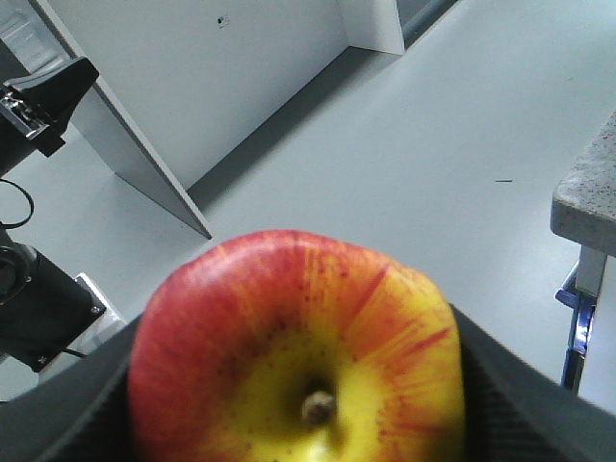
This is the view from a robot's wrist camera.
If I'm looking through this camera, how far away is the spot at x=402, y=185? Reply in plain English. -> The estimated depth of the spot at x=402, y=185 from the camera is 63.6 inches.
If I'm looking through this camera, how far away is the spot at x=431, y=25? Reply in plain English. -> The estimated depth of the spot at x=431, y=25 from the camera is 87.8 inches.
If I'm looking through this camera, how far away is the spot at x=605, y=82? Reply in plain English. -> The estimated depth of the spot at x=605, y=82 from the camera is 65.6 inches.
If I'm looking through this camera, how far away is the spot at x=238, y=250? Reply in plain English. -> The estimated depth of the spot at x=238, y=250 from the camera is 3.6 inches.
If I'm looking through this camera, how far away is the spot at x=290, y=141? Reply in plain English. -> The estimated depth of the spot at x=290, y=141 from the camera is 77.4 inches.
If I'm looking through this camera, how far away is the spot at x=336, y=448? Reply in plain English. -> The estimated depth of the spot at x=336, y=448 from the camera is 3.4 inches.
